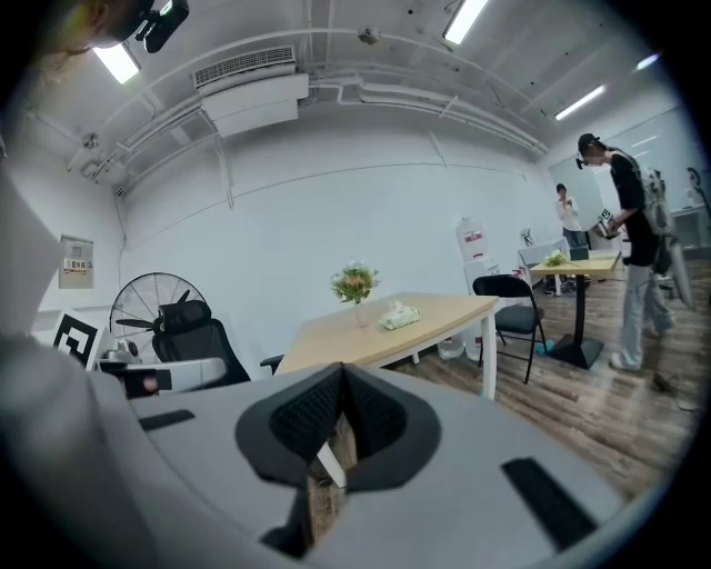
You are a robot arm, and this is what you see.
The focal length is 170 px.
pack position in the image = column 399, row 318
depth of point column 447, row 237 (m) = 1.70
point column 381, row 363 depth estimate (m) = 0.52
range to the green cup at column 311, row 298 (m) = Not in this picture.
